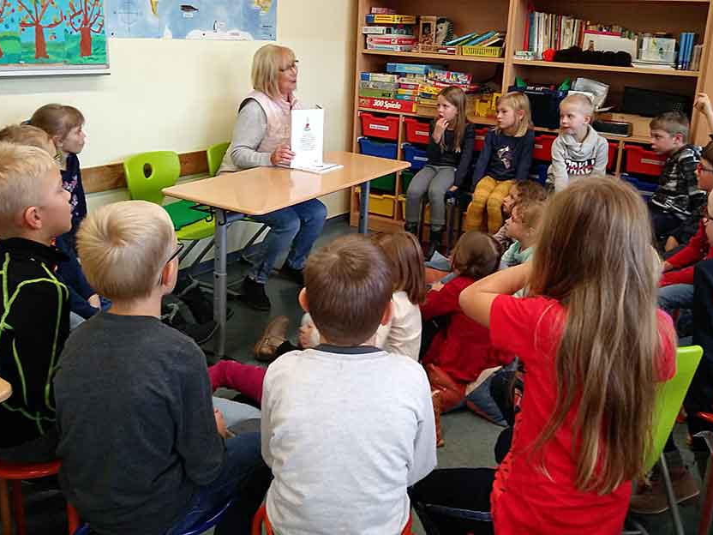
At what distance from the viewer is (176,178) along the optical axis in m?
3.76

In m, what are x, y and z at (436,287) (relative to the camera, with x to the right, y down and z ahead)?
(0.33, 0.08, 2.86)

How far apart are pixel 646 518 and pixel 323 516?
141 cm

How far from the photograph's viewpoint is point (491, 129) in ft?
14.8

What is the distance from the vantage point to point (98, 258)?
138 cm

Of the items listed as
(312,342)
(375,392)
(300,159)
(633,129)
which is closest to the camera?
(375,392)

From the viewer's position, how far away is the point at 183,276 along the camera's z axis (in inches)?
154

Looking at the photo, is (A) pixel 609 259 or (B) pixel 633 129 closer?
(A) pixel 609 259

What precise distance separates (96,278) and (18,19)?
2099 millimetres

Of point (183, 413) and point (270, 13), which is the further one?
point (270, 13)

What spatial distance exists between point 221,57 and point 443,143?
1.55 meters

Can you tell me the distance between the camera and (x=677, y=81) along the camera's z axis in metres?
4.41

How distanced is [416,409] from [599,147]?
3.26 m

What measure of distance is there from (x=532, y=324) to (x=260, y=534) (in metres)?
0.70

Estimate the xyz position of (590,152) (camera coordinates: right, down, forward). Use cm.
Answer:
(138, -68, 410)

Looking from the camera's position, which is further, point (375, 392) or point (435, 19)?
point (435, 19)

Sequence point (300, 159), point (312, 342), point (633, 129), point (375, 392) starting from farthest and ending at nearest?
1. point (633, 129)
2. point (300, 159)
3. point (312, 342)
4. point (375, 392)

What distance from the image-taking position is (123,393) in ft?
4.32

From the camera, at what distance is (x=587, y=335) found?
4.24ft

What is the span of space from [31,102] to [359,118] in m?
2.50

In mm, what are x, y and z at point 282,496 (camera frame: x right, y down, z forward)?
(-132, 408, 1251)

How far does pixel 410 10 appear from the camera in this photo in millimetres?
5307

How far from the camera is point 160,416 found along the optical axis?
53.2 inches
